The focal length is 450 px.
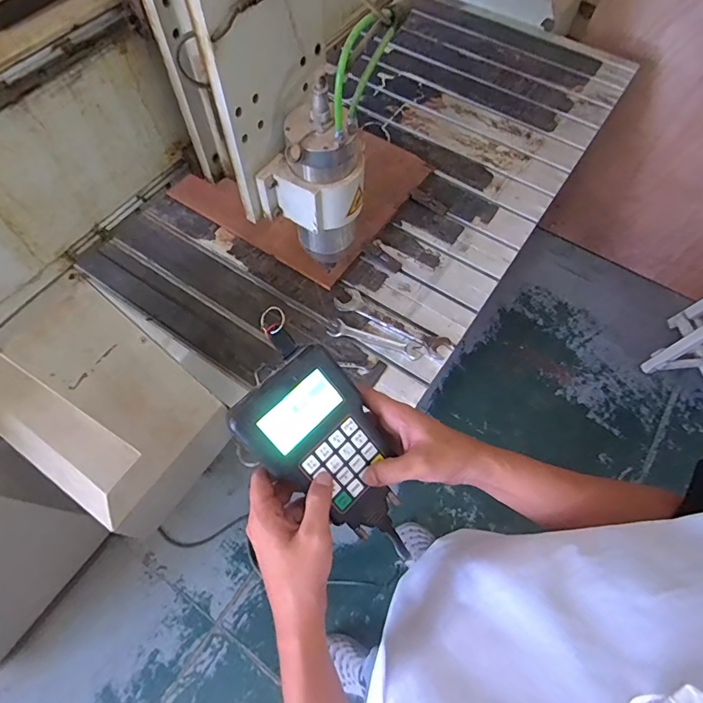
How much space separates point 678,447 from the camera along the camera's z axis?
5.149 ft

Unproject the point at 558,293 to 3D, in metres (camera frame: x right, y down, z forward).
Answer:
(0.854, -0.239, 1.845)

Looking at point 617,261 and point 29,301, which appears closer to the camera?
point 29,301

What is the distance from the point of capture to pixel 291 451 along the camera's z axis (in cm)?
39.0

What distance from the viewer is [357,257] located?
3.189ft

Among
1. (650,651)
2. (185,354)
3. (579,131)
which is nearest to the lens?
(650,651)

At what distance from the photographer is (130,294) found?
3.067 ft

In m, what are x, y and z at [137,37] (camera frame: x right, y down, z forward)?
(-0.246, -0.360, 0.513)

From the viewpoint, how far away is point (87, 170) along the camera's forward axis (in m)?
0.55

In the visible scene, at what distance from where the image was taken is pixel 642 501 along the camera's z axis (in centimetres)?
41.8

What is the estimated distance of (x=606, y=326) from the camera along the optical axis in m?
1.78

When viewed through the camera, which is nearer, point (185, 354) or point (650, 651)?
point (650, 651)

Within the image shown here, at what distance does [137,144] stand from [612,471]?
5.475ft

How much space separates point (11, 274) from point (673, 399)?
6.495 feet

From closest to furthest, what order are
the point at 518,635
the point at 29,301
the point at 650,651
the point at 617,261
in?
the point at 650,651 → the point at 518,635 → the point at 29,301 → the point at 617,261

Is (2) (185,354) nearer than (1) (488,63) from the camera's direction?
Yes

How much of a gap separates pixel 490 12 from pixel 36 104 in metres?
1.51

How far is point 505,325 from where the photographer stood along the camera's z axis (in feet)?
5.82

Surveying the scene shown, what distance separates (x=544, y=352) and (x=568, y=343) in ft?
0.37

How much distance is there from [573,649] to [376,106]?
1.24m

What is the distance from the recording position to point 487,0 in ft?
4.70

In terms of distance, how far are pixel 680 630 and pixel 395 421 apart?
24.5 cm

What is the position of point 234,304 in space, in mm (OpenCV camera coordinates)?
(-245, -98, 937)
